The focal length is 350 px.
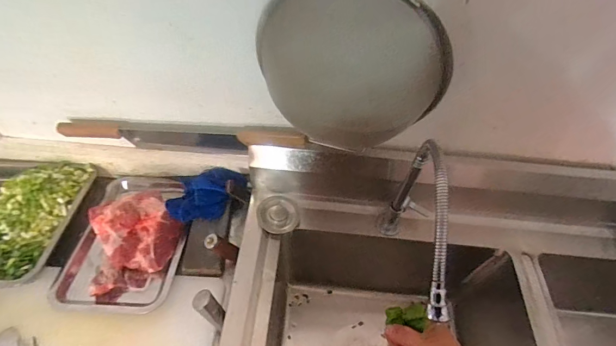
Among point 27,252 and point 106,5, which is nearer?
point 106,5

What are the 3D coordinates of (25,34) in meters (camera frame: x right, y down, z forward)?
(-0.444, -0.218, 0.547)

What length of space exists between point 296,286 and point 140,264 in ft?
1.275

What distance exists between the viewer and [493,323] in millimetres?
731

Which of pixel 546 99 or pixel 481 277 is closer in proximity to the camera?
pixel 546 99

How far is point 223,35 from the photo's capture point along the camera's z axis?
1.860 ft

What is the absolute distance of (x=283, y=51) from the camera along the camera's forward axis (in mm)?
474

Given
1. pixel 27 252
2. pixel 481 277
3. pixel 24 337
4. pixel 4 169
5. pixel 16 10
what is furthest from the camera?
pixel 4 169

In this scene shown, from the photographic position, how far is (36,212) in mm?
697

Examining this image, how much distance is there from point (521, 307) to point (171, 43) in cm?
77.1

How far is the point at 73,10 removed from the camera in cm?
54.3

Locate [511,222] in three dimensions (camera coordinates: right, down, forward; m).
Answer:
(0.418, 0.102, 0.716)

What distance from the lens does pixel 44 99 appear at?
654 mm

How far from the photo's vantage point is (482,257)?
735 millimetres

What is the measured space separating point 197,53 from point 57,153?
1.439 ft

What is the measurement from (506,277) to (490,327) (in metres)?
0.148

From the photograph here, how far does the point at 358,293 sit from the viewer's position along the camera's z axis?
882mm

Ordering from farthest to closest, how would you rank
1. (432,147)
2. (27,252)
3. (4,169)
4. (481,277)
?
(4,169) → (481,277) → (27,252) → (432,147)

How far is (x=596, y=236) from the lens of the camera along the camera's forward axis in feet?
2.368

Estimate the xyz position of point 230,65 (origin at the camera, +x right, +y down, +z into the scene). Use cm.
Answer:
(-13.1, -18.2, 58.7)

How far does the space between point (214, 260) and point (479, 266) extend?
1.833 ft

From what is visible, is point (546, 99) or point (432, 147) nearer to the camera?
point (432, 147)

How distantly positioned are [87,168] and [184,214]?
27.8 centimetres
